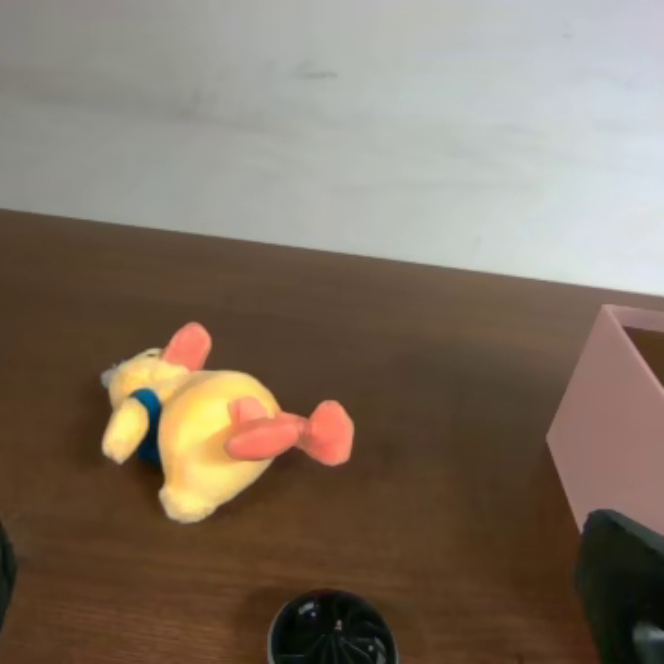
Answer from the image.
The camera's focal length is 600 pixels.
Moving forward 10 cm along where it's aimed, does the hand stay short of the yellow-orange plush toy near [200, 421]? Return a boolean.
True
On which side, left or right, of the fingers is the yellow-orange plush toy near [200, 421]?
Should be left.
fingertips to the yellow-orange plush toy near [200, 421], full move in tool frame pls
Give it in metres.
The hand-frame displacement from the fingertips to the yellow-orange plush toy near [200, 421] is 0.046 m to the left, 0.098 m down and 0.177 m forward.
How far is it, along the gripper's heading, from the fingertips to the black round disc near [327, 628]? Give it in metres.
0.094 m in the pointing direction.
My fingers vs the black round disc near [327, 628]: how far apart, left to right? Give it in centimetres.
For the black round disc near [327, 628]: 1.4 cm to the right.
